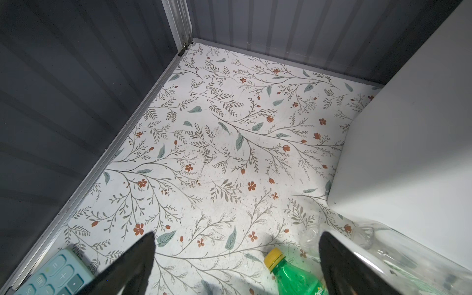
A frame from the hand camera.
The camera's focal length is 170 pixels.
**Tap the green bottle seen at (x=297, y=282) on its right side, camera view. Does the green bottle seen at (x=297, y=282) end up closer or farther, relative to the teal calculator seen at (x=64, y=274)?**
closer

**If the teal calculator seen at (x=64, y=274) tows the green bottle seen at (x=297, y=282) behind it, which way is the pair heading in the image, left or right?**
left

